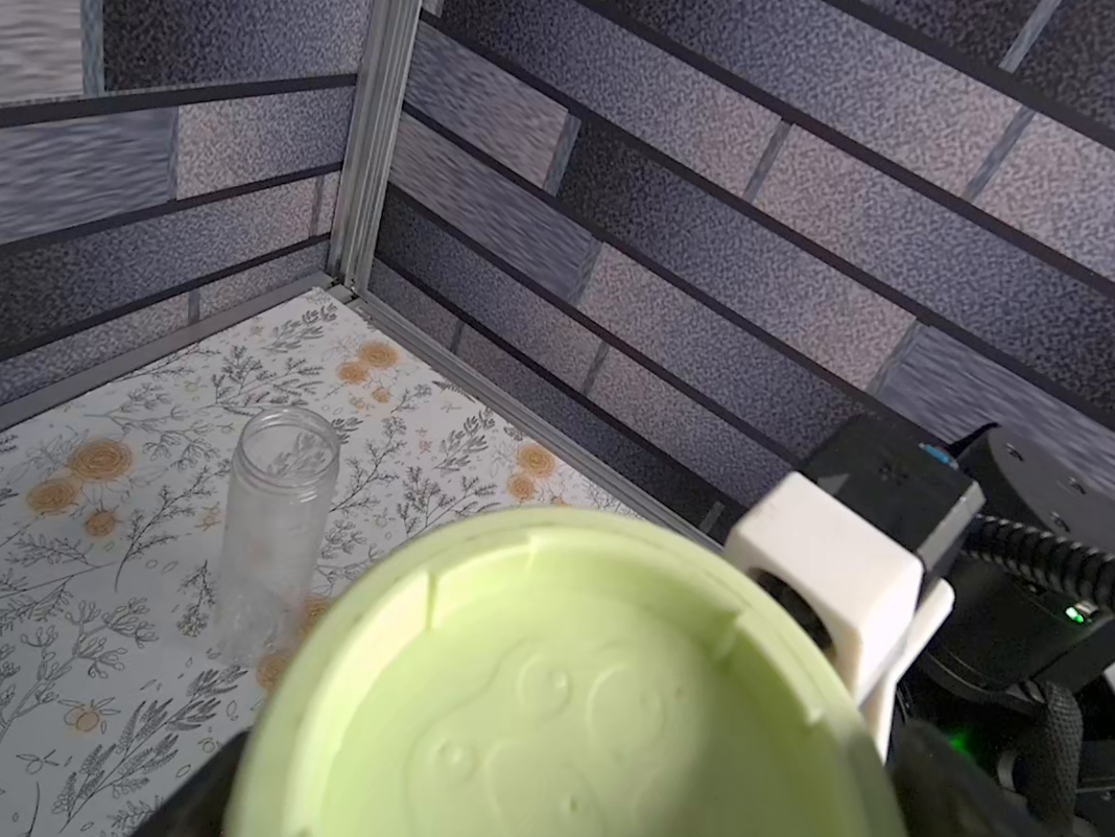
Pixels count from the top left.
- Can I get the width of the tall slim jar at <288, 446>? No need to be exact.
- roughly 0.05 metres
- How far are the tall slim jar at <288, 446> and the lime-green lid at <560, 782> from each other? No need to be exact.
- roughly 0.34 metres
